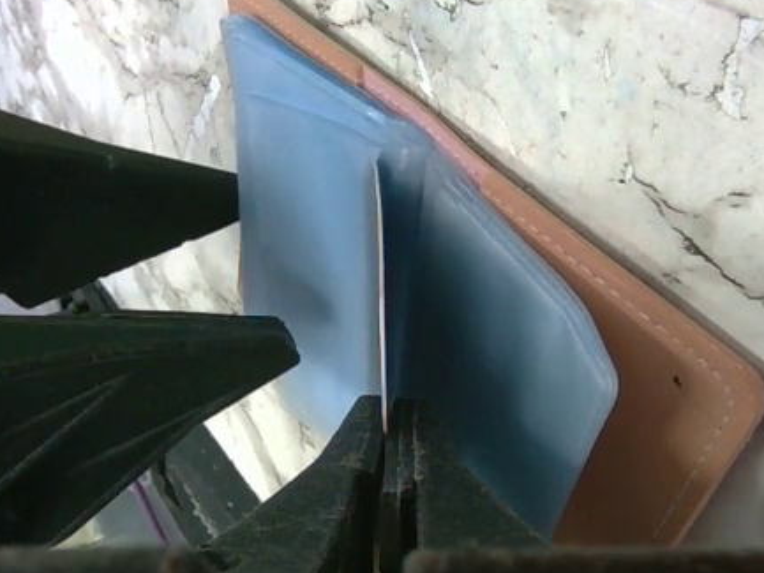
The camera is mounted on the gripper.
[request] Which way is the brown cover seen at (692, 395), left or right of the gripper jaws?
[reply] For the brown cover seen at (692, 395), it's right.
